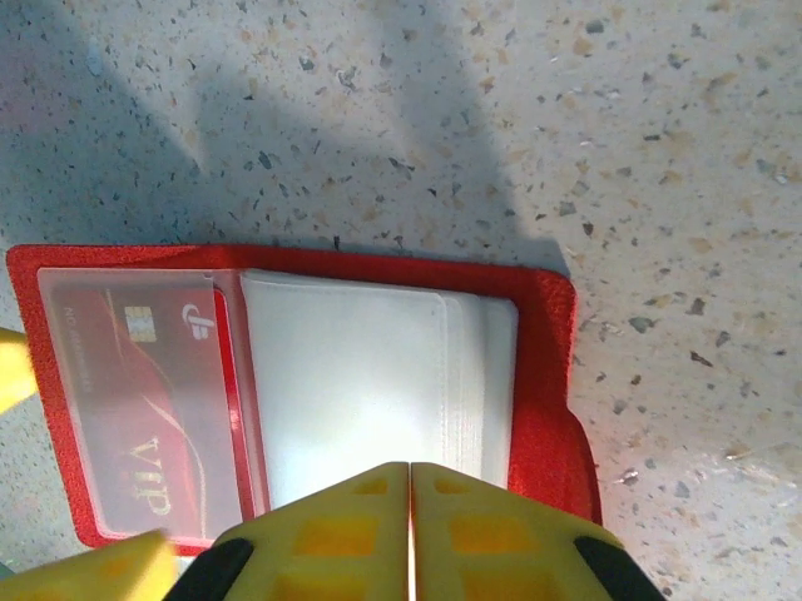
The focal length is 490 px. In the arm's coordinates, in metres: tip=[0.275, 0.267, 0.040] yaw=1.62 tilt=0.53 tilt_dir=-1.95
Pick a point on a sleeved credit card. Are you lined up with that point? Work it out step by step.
Sleeved credit card: pixel (143, 412)
Spot straight below the gripper: (455, 434)
Offset right in the image ≈ -0.098 m
Offset up in the image ≈ -0.011 m, ignoring height (the point only appears above the landing spot because of the viewpoint)
Image right, in the arm's axes = (cos(yaw), sin(yaw)) = (cos(1.62), sin(1.62)) = (-0.049, 0.999)
Image up, in the arm's axes = (-sin(yaw), cos(yaw)) = (-0.999, -0.049)
Move = offset right × image right + offset up × image up = -0.098 × (-0.049, 0.999) + (-0.011) × (-0.999, -0.049) = (0.016, -0.097) m
New position = tip + move = (0.275, 0.267) + (0.016, -0.097) = (0.291, 0.170) m
Distance to move = √(0.016² + (-0.097)²) = 0.098 m
Lined up (within 0.02 m)? 0.098 ≥ 0.02, so no
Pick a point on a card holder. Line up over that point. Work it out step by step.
Card holder: pixel (546, 377)
Spot straight below the gripper: (455, 434)
Offset right in the image ≈ 0.018 m
Offset up in the image ≈ 0.015 m
Image right, in the arm's axes = (cos(yaw), sin(yaw)) = (cos(1.62), sin(1.62)) = (-0.049, 0.999)
Image up, in the arm's axes = (-sin(yaw), cos(yaw)) = (-0.999, -0.049)
Move = offset right × image right + offset up × image up = 0.018 × (-0.049, 0.999) + 0.015 × (-0.999, -0.049) = (-0.016, 0.017) m
New position = tip + move = (0.275, 0.267) + (-0.016, 0.017) = (0.259, 0.284) m
Distance to move = √((-0.016)² + 0.017²) = 0.023 m
Lined up before moving (within 0.02 m)? 0.023 ≥ 0.02, so no
